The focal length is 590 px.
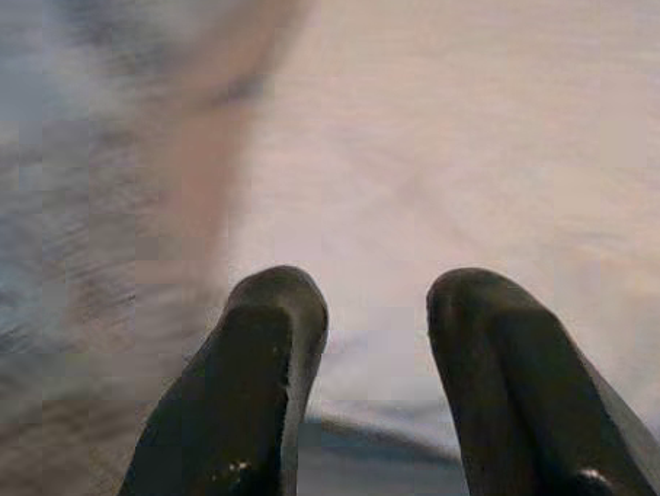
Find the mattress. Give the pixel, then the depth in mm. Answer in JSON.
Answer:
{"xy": [524, 134], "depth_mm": 507}

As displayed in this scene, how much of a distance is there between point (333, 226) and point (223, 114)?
0.180m

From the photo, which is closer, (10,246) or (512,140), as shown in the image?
(10,246)

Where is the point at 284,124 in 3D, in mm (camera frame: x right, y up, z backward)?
(-42, 113, -541)

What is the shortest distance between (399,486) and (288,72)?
17.03 inches

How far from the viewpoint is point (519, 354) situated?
0.071 metres

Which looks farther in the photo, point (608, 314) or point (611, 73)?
point (611, 73)

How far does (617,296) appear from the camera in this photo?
0.356 m

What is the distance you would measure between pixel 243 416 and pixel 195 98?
0.479 m

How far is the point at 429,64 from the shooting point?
2.052 feet

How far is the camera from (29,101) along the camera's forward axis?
0.292 m

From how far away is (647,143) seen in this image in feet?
1.593

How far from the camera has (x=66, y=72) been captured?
0.330 metres

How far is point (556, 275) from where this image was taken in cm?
37.4

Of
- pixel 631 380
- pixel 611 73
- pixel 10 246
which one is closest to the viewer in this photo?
pixel 10 246

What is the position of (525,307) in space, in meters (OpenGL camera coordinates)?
(0.026, -0.008, -0.080)

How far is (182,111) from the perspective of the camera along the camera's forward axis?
1.562 feet

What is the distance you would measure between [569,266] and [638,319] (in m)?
0.052
